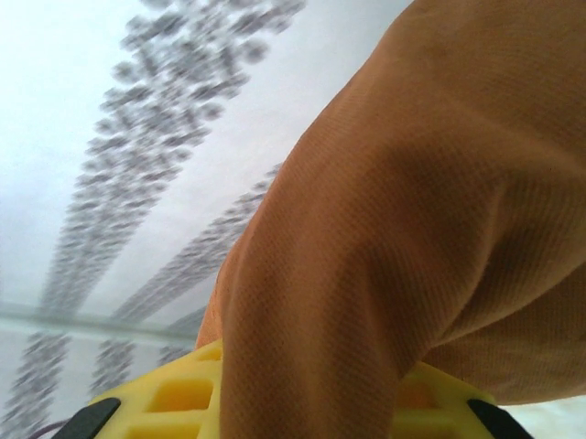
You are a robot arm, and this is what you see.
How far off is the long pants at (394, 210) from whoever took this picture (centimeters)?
Around 6.4 centimeters.
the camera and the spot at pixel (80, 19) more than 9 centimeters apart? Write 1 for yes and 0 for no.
1
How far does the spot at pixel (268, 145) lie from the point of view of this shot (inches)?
11.1 inches from the camera.
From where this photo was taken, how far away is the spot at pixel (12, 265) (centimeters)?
About 51.7 centimeters from the camera.
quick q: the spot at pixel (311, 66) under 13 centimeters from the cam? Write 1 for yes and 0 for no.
0
